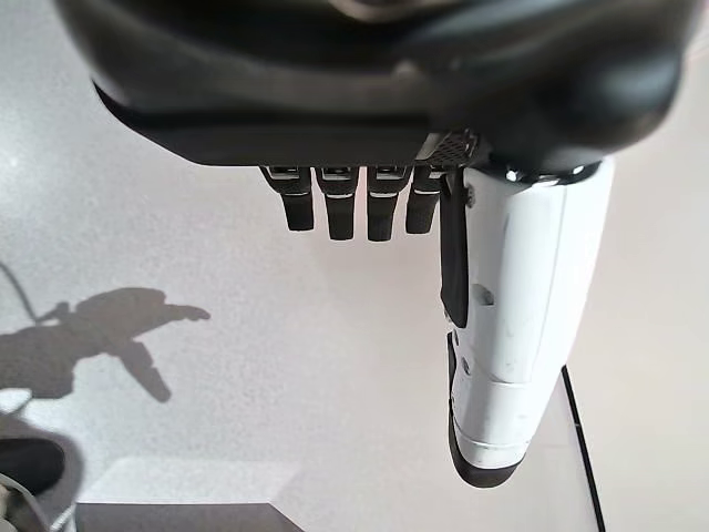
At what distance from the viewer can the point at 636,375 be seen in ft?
4.133

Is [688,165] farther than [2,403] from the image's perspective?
Yes

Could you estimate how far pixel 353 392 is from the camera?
30.86 inches

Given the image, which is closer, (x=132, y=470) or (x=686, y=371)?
(x=132, y=470)

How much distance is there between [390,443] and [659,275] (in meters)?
1.145

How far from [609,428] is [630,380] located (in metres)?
0.185

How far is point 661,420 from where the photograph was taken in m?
1.181

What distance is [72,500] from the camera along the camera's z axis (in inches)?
17.07

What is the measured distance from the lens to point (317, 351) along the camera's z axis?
29.90 inches

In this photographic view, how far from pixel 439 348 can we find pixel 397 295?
0.204m

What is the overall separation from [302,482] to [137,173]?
1.992 feet

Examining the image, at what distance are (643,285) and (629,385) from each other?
35.6 centimetres

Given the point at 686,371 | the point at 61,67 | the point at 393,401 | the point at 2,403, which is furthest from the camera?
the point at 686,371

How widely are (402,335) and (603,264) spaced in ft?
3.101

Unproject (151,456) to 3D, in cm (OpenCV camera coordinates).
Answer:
(-29.9, 27.1, 50.2)

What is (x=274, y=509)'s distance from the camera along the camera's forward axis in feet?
1.928

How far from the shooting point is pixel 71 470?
1.451 ft

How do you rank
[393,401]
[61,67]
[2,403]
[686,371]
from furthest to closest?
[686,371]
[393,401]
[61,67]
[2,403]

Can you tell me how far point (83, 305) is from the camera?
503 millimetres

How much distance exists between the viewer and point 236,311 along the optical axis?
662 millimetres

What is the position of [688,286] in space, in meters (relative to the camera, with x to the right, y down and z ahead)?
(1.089, 0.084, 1.218)

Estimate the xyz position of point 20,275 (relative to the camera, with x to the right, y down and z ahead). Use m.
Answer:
(-0.449, 0.018, 0.466)
